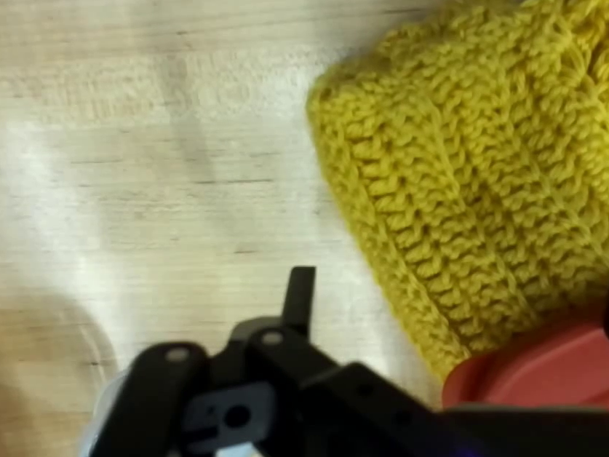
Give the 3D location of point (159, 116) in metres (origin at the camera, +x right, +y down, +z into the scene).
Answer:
(-0.058, -0.045, 0.225)

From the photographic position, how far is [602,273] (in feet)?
0.54

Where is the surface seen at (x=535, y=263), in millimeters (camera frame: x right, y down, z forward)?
(76, 11, 169)

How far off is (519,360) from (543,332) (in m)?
0.01

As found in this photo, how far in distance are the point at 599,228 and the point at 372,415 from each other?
124 mm

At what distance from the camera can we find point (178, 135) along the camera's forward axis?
22.5 centimetres

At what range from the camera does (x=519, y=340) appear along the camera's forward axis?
172 mm

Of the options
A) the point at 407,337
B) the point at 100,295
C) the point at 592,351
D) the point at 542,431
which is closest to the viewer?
the point at 542,431

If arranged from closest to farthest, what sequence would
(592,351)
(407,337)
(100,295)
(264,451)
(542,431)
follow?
1. (542,431)
2. (264,451)
3. (592,351)
4. (407,337)
5. (100,295)

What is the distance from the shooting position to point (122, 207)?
0.24 metres

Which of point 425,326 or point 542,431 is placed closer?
point 542,431

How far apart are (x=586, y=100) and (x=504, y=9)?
39 mm

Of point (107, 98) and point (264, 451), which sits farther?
point (107, 98)

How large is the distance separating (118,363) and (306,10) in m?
0.18

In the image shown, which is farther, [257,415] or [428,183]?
[428,183]

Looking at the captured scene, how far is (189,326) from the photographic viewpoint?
24.5 cm

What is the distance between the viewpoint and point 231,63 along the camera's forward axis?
21.4 cm

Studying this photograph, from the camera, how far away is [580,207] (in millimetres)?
168

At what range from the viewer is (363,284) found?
0.738 feet

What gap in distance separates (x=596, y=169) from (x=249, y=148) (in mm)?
130

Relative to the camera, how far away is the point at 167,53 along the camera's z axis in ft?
0.72

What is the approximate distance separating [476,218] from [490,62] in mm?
51

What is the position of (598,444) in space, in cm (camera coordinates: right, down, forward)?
(4.8, 3.6, 8.2)
